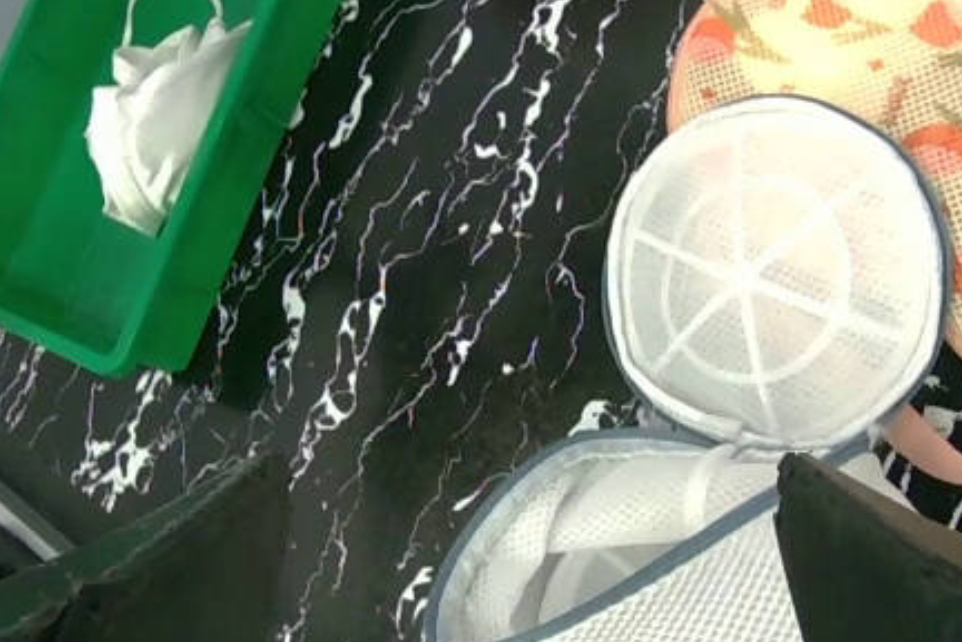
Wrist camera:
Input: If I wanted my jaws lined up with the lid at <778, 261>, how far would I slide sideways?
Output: right by 10.5 centimetres
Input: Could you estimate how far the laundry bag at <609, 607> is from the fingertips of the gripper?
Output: 16.2 centimetres
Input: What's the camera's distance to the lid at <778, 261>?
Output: 37.1 centimetres
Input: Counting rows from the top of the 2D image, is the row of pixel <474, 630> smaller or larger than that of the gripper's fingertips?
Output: larger
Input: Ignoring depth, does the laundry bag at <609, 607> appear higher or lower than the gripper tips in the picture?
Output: lower
